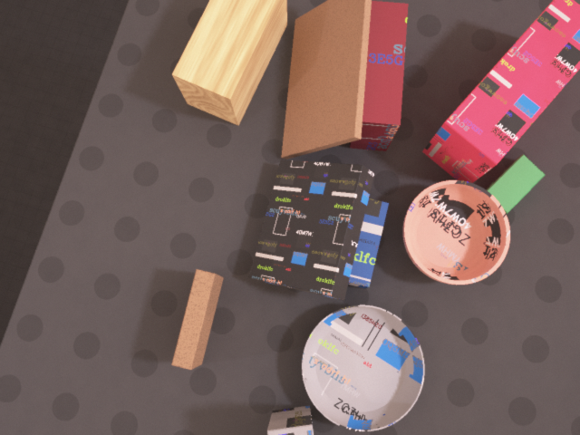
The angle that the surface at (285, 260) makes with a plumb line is 57°.
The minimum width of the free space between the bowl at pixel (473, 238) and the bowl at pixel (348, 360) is 46 mm.
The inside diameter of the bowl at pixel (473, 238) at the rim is 88 mm.
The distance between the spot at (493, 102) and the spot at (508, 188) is 95 mm.
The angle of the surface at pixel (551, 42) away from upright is 90°.
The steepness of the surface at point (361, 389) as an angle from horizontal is 0°.
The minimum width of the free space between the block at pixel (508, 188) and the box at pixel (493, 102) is 14 mm.
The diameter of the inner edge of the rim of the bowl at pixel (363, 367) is 106 mm.
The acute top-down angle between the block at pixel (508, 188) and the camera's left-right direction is 44°.
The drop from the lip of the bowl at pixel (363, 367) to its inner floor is 21 mm.
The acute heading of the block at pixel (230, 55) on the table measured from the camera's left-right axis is 66°.
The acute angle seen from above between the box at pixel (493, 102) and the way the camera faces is 47°.
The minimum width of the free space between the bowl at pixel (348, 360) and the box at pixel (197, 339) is 90 mm.
